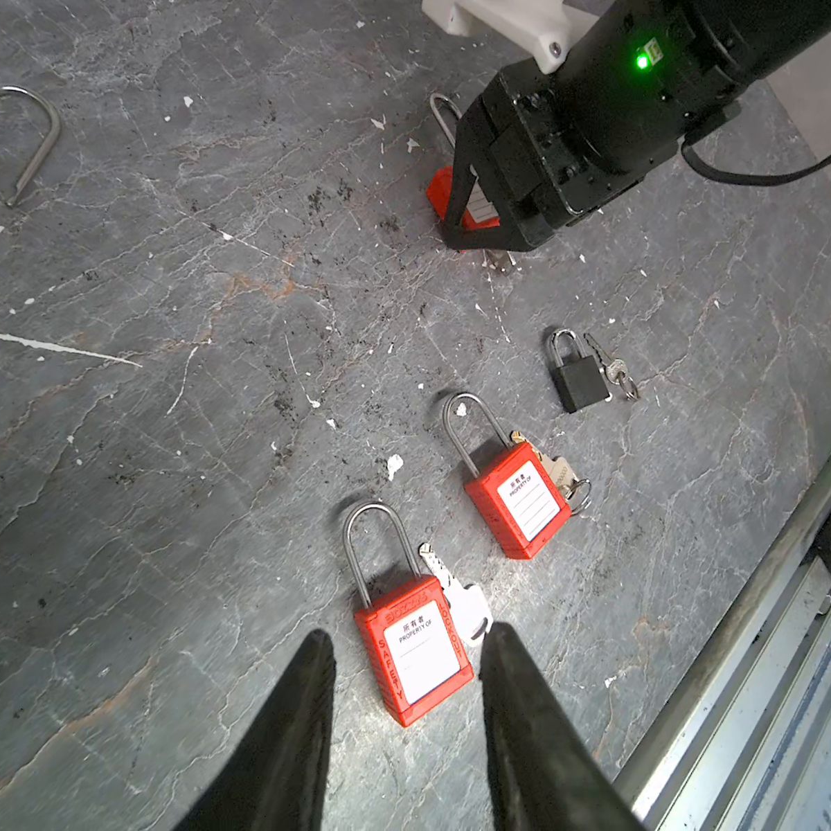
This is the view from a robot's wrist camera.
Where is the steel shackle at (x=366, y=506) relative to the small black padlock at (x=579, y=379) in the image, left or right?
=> left
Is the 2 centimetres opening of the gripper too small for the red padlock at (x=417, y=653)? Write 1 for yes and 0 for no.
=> 1
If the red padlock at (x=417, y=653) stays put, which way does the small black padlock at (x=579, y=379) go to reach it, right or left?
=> left
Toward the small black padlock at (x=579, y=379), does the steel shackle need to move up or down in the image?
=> up
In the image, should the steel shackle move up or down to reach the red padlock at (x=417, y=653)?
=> down
